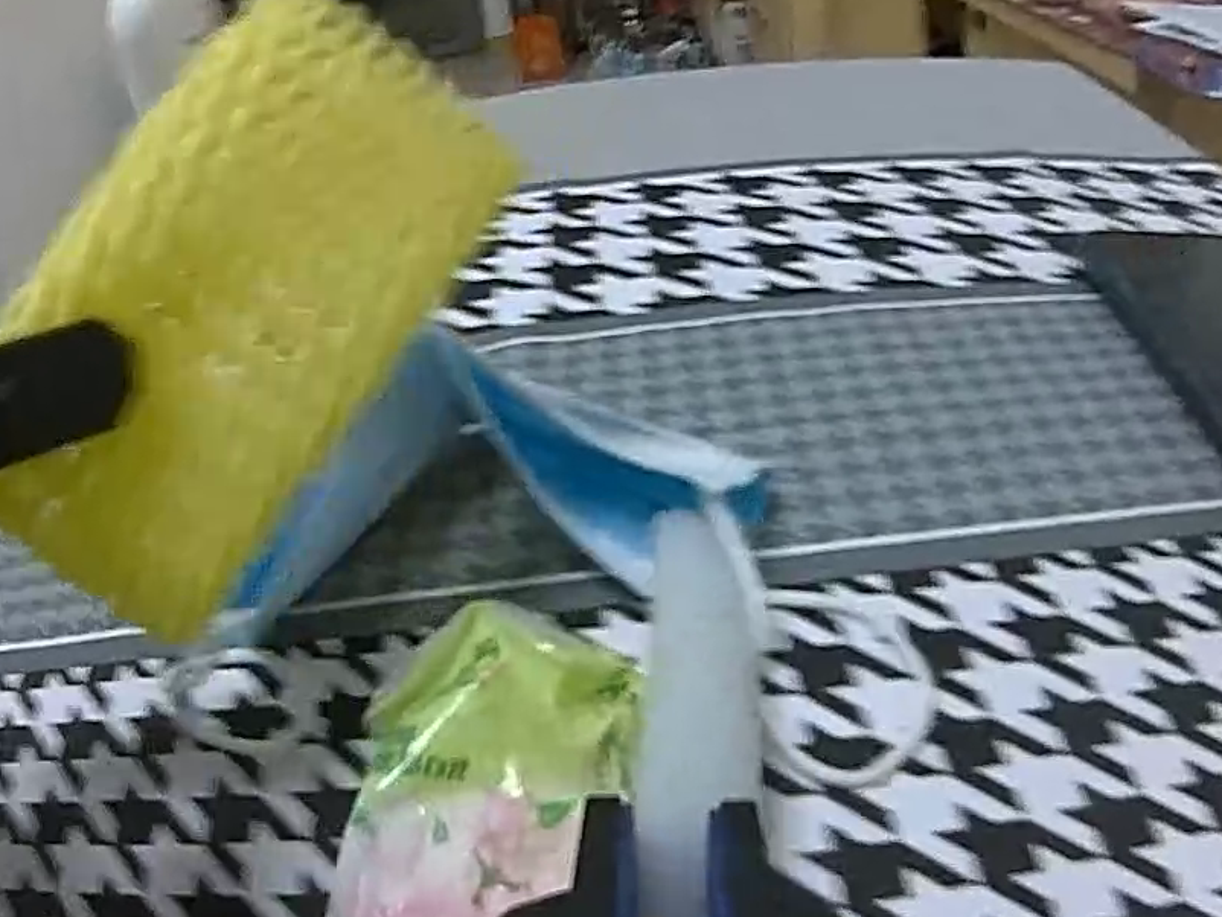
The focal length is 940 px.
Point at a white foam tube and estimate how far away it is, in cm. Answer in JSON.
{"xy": [695, 760], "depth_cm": 14.3}
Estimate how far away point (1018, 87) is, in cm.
44.7
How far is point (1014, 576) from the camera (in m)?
0.20
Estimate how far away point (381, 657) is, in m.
0.20
